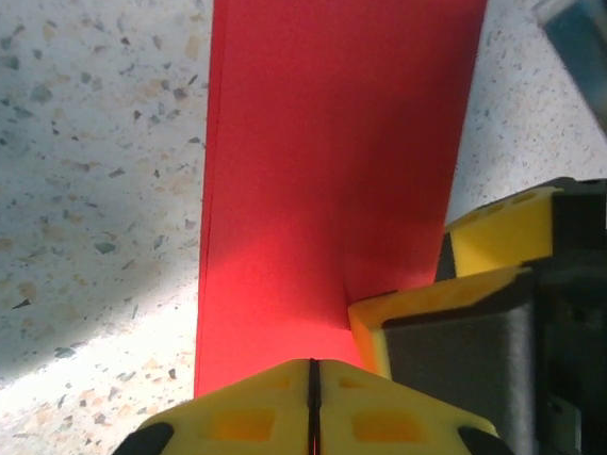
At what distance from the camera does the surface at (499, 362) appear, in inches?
3.6
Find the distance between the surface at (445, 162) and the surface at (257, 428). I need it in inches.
5.0
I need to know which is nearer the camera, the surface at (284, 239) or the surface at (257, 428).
surface at (257, 428)
